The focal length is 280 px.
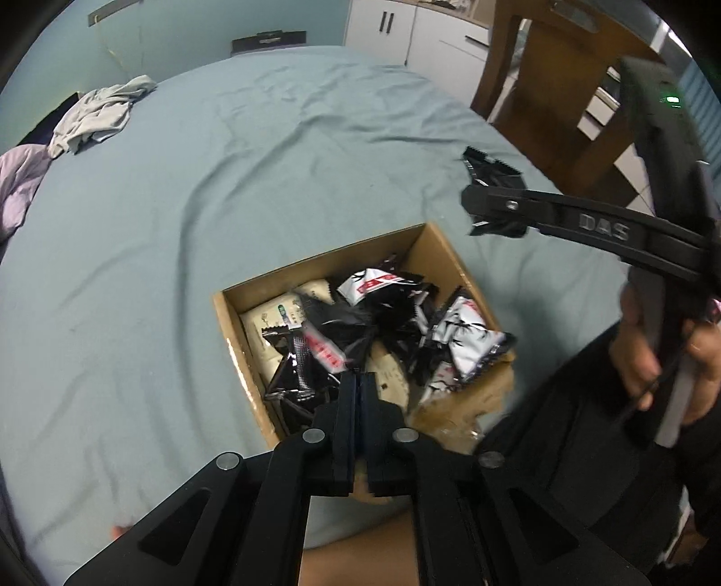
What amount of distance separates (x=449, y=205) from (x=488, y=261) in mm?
91

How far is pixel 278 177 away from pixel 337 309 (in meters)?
0.233

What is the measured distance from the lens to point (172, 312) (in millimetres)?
218

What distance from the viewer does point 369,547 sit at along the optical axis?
0.158 metres

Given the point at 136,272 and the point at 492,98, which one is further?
the point at 492,98

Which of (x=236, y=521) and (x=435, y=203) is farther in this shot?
(x=435, y=203)

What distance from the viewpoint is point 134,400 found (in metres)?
0.179

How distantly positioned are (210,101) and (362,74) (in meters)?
0.366

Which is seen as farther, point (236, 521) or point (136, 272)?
point (136, 272)

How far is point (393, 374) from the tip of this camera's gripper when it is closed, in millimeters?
76

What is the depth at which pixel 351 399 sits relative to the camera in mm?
98

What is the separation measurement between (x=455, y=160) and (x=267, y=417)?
1.427ft

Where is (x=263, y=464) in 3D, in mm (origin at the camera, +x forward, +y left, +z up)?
(69, 28, -46)

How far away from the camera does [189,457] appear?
0.174 m

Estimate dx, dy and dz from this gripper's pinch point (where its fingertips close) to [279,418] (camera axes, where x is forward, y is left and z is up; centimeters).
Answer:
(2.0, 4.6, -3.1)

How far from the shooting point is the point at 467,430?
0.149 m

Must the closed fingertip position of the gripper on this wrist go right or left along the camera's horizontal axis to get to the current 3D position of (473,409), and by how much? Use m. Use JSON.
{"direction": "right", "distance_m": 0.073}

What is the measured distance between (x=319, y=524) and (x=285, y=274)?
19.8 cm

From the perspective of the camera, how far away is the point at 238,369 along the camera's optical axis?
0.474 ft

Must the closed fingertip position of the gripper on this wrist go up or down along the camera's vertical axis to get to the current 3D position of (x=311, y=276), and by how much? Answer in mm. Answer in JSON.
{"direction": "up", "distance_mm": 58}

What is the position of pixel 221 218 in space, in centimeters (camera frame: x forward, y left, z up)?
(27.0, 15.0, 9.8)

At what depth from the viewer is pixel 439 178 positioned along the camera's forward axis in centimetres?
35.3

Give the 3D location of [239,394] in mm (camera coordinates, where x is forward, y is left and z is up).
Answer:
(205, 97, -71)

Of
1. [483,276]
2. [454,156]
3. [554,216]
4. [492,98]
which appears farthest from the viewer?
[492,98]

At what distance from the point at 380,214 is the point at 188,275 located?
219 millimetres

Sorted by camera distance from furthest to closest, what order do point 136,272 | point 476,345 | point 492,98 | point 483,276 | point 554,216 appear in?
point 492,98 → point 483,276 → point 136,272 → point 476,345 → point 554,216

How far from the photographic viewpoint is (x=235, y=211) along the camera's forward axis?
276 mm
